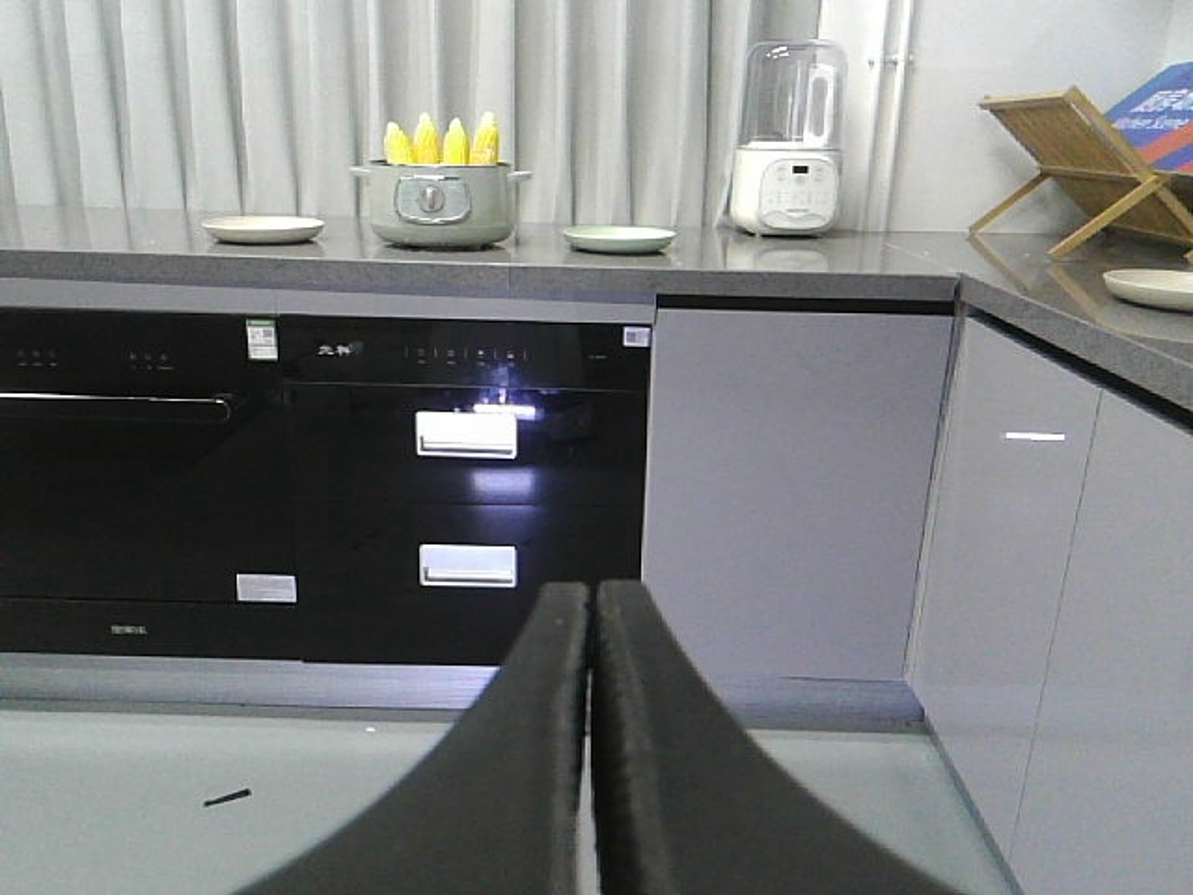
Turned a quarter turn counterclockwise, would the white blender at (785, 191) sit above the corn at (453, 140) in the picture? Yes.
With the least rotation, the arm should get the white blender at (785, 191) off the edge of the image. Should the camera yaw right or left? Left.
